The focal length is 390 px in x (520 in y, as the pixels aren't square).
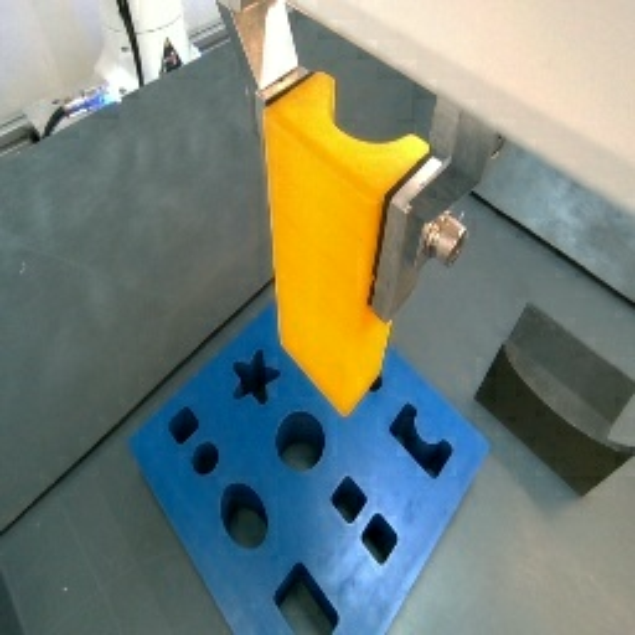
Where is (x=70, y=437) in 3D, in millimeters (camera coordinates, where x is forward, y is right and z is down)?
(370, -230, 85)

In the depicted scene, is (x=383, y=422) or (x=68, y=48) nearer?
(x=383, y=422)

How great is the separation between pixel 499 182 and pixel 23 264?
61.5 centimetres

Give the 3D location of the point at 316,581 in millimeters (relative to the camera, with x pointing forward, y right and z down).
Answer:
(291, 5, 148)

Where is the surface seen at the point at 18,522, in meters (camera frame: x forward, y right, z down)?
(0.354, -0.268, 0.139)

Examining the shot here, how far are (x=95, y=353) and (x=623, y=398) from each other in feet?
1.776

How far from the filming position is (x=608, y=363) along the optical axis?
410 millimetres

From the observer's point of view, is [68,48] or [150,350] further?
[68,48]

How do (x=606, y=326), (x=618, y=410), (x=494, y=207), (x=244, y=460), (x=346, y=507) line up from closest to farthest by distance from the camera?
(x=244, y=460) < (x=346, y=507) < (x=618, y=410) < (x=606, y=326) < (x=494, y=207)

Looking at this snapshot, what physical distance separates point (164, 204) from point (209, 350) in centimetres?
13.0

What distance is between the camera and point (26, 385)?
33.7 cm

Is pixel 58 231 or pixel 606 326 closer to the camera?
pixel 58 231

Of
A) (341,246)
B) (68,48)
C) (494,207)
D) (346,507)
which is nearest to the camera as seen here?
(341,246)

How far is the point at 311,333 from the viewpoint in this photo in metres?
0.166

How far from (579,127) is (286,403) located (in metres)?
0.318

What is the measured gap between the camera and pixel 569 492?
0.378 meters

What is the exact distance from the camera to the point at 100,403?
38.3cm

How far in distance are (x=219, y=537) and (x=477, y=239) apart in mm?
447

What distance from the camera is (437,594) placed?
333 mm

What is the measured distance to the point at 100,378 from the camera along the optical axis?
14.94 inches

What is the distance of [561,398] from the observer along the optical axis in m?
0.420

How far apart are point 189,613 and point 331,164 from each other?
32.0 centimetres

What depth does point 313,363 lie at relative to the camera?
17.6cm
